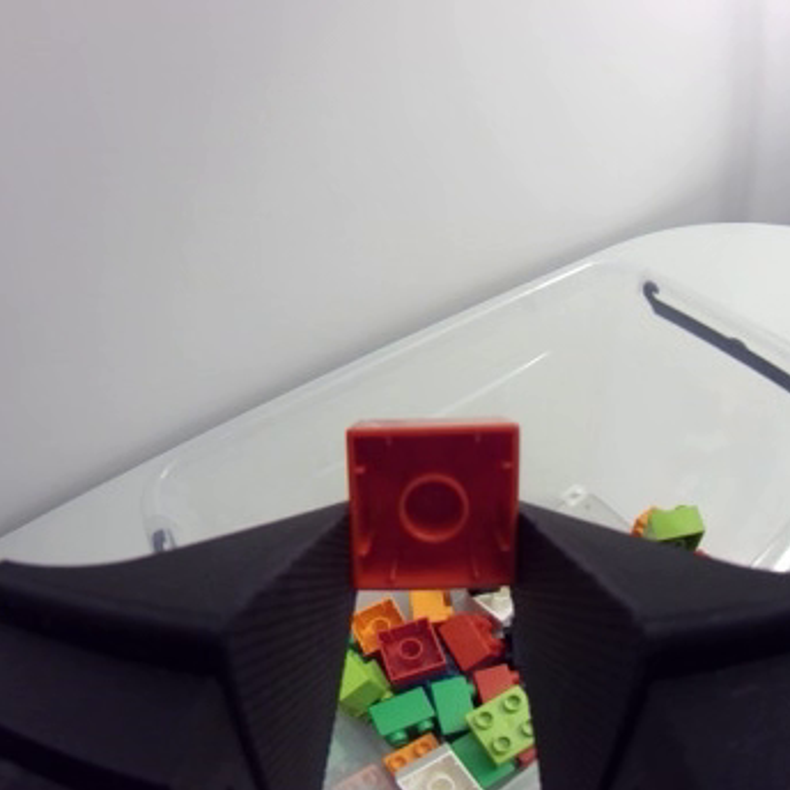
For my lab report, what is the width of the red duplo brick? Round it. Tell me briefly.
The red duplo brick: about 0.03 m.
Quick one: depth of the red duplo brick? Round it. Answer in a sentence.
I'd estimate 0.10 m.
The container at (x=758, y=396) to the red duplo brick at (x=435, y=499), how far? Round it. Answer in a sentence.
I get 0.22 m.
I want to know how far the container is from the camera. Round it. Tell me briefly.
0.23 m or so.
